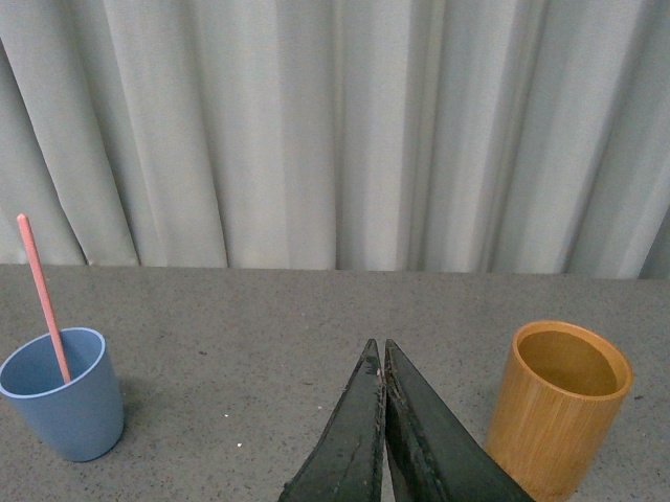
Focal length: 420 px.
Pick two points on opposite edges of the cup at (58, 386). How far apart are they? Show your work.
True span ≈ 11.7 cm
Endpoints: (42, 335), (82, 460)
Apparent span = √((82 − 42)² + (460 − 335)²) = 131 px
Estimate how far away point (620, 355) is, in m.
0.31
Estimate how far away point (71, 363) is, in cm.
37.5
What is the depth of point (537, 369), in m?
0.37
